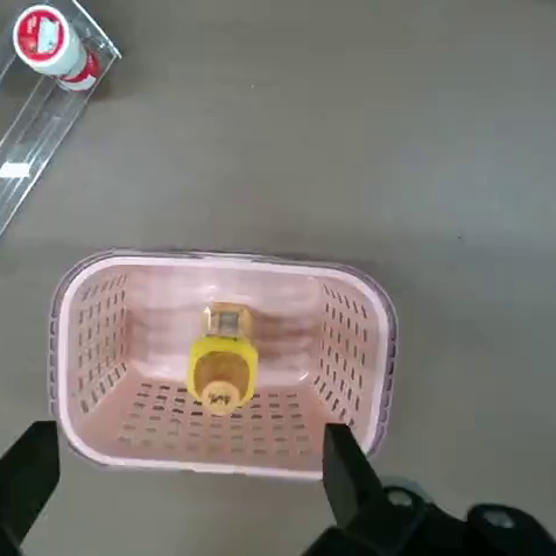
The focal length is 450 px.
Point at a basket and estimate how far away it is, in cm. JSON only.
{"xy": [222, 445], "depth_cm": 44.5}
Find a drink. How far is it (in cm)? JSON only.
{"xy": [222, 359], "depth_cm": 37.7}
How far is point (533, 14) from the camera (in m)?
0.501
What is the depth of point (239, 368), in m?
0.374
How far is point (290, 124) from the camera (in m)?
0.526
